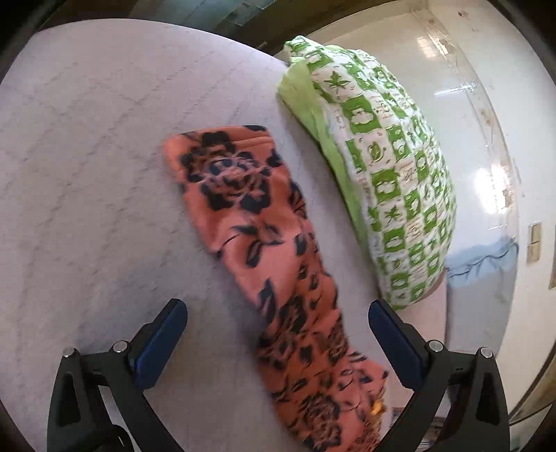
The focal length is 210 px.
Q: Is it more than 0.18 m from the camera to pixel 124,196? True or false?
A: false
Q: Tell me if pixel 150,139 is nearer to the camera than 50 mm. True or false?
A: false
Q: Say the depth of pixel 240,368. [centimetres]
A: 12.0
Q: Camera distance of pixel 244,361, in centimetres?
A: 12.4
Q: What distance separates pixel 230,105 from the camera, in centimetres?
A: 16.2
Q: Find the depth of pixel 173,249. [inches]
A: 4.1
